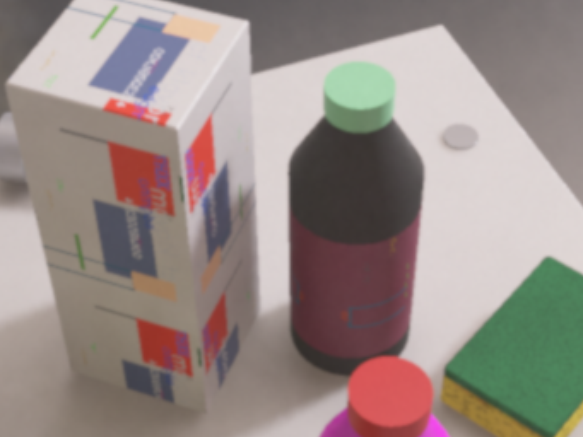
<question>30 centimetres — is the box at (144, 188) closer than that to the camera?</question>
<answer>No.</answer>
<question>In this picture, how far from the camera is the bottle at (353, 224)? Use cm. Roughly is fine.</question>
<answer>It's 54 centimetres away.</answer>
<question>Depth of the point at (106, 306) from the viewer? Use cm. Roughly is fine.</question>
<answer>Estimated at 57 centimetres.</answer>
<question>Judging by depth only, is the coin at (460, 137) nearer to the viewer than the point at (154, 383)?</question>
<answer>No.</answer>
